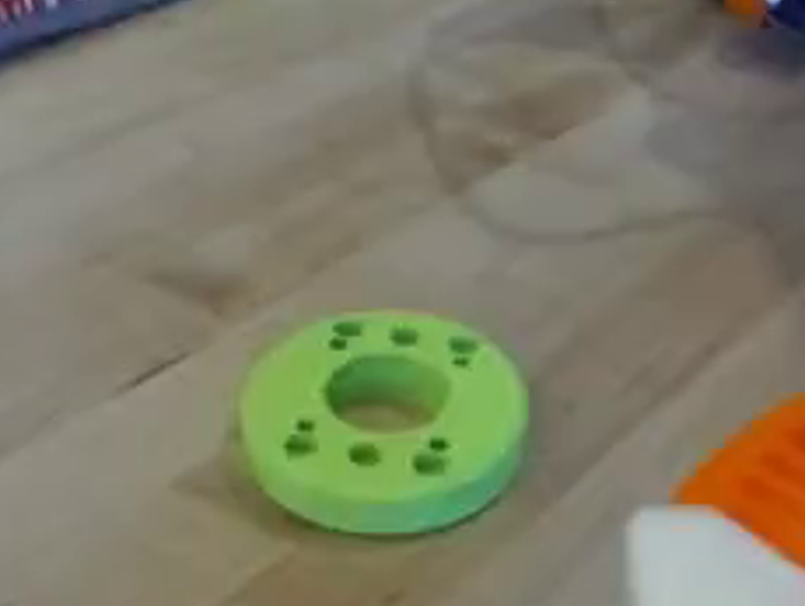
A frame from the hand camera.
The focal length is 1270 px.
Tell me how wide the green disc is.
0.085 meters.

